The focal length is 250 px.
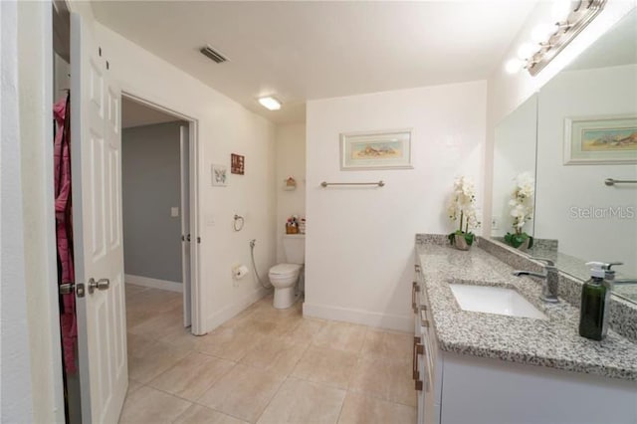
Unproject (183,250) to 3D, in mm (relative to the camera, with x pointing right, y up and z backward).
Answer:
(-1306, -371, -2443)

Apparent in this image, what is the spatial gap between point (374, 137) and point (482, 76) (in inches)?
38.4

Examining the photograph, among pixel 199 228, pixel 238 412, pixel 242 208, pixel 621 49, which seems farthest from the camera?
pixel 242 208

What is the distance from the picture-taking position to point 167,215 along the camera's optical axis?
3479 mm

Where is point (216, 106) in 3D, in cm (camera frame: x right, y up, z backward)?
(-98, 102, -243)

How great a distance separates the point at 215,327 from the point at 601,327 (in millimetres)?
2619

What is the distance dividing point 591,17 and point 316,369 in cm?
237

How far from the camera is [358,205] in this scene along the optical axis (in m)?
2.53

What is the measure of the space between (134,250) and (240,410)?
3202 mm

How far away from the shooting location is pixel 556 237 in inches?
46.7

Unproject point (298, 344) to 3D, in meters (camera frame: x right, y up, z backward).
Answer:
(-0.18, -1.15, -2.19)

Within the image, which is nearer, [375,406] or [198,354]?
[375,406]

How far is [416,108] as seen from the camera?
2.32 meters

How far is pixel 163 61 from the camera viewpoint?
6.26 feet

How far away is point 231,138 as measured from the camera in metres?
2.66

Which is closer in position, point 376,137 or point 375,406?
point 375,406

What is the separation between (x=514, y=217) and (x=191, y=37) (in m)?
2.34

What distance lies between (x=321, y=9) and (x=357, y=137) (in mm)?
1230

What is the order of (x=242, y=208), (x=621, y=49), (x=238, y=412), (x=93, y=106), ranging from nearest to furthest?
(x=621, y=49) → (x=93, y=106) → (x=238, y=412) → (x=242, y=208)

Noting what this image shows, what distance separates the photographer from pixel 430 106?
7.50 ft

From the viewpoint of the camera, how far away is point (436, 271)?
1404 mm

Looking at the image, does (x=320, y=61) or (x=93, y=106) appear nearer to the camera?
(x=93, y=106)

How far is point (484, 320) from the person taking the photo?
2.74ft
